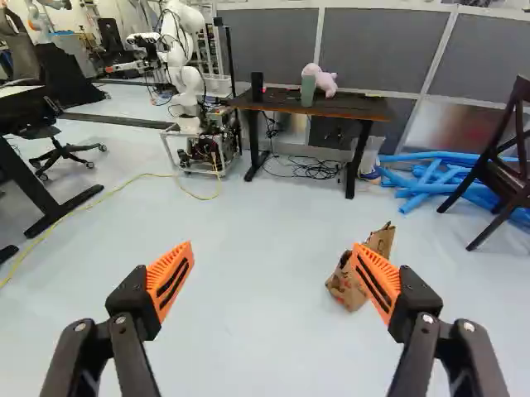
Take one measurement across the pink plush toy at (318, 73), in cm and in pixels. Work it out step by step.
Real size ≈ 27.7 cm
Edge pixels: (308, 64), (336, 89)
Apparent size = √((336 − 308)² + (89 − 64)²) = 38 px
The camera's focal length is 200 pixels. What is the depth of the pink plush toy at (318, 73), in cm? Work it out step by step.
Distance = focal length × real size ÷ apparent size = 200 × 27.7 ÷ 38 = 145.8 cm
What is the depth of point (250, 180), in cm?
177.8
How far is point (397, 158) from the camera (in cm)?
177.8
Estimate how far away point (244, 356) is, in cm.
81.0
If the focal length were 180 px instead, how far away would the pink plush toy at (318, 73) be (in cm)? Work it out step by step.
Distance = focal length × real size ÷ apparent size = 180 × 27.7 ÷ 38 = 131.2 cm
